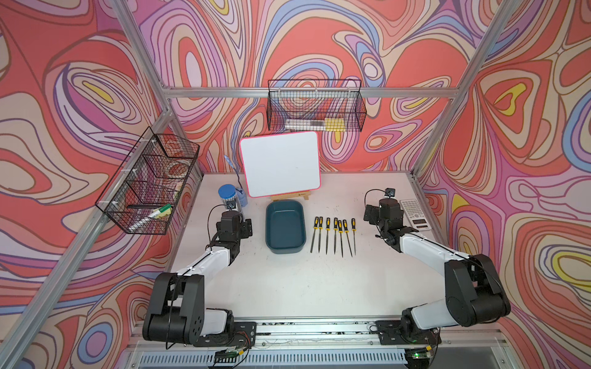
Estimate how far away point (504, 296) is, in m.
0.446
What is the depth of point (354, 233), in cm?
98.7
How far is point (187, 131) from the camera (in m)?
1.056
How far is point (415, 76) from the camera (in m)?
0.893
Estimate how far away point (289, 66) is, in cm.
86.2
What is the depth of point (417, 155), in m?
1.188
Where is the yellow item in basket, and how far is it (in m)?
(336, 123), 0.924 m
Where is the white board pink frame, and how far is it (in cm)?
(284, 164), 104.5 cm
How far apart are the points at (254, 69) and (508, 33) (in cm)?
85.1
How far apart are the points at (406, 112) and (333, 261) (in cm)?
72.9
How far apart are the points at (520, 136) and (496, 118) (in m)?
0.116
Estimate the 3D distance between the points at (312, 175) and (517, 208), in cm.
71.8
